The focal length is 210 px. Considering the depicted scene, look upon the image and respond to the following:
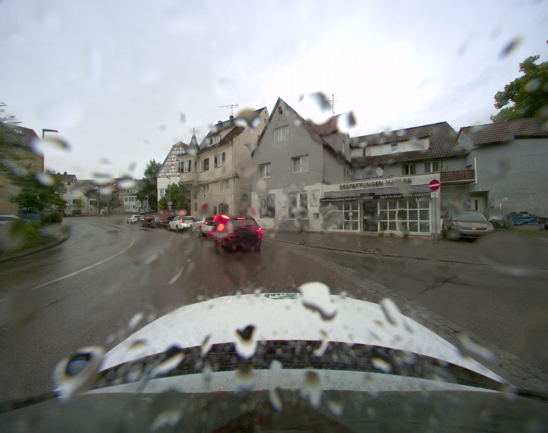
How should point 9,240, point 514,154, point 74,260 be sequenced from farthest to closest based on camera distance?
point 514,154, point 9,240, point 74,260

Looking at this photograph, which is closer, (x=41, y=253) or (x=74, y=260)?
(x=74, y=260)

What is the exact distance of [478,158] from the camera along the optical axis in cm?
1798

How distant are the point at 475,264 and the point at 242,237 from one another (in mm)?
7872

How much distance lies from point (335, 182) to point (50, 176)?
19.4 m

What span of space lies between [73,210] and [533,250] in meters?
91.6

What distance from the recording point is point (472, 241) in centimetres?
1125

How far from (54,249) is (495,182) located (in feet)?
102

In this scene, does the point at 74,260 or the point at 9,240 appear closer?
the point at 74,260

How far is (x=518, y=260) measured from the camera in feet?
22.6

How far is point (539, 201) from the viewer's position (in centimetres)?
1621

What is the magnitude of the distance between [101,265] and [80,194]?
81410 millimetres

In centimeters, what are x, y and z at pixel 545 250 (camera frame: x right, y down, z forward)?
(1117, 146, 856)

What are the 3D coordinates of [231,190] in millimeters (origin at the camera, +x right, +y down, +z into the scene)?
(-5085, -2663, 22448)

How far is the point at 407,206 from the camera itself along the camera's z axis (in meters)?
12.2

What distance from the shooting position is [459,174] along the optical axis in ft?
60.9

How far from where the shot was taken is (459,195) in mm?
19491

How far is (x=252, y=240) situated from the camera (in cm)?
837

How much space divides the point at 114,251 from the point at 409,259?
12190mm

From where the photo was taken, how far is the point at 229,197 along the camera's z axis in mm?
22710

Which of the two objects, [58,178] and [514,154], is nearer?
[58,178]

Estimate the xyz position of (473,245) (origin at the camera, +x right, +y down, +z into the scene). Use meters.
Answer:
(9.33, 1.41, 9.78)

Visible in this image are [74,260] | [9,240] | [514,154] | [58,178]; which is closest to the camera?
[74,260]
